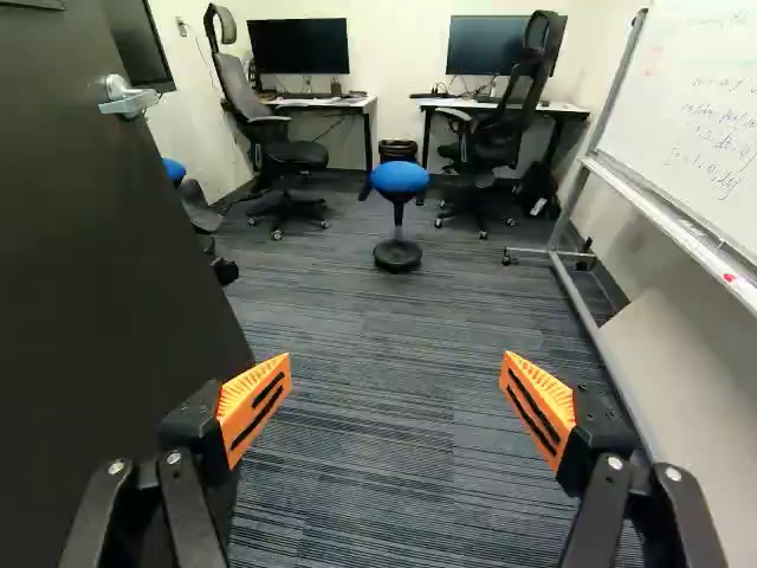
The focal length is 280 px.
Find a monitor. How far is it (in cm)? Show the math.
Pixel: (288, 46)
Edges: (253, 48), (347, 45)
Apparent span = sqrt((347 - 253)**2 + (48 - 45)**2) = 94 px
True span ~ 79.2 cm
Distance from the camera = focal length * true span / apparent span = 280 * 79.2 / 94 = 235.9 cm
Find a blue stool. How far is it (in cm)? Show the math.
Pixel: (398, 182)
Edges: (399, 161), (399, 271)
Apparent span = 271 - 161 = 110 px
True span ~ 61.0 cm
Distance from the camera = focal length * true span / apparent span = 280 * 61.0 / 110 = 155.3 cm
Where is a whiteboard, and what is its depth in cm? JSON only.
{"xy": [681, 124], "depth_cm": 87.8}
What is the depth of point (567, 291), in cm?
163.1
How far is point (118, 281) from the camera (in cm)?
52.9
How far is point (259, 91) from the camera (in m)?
2.58
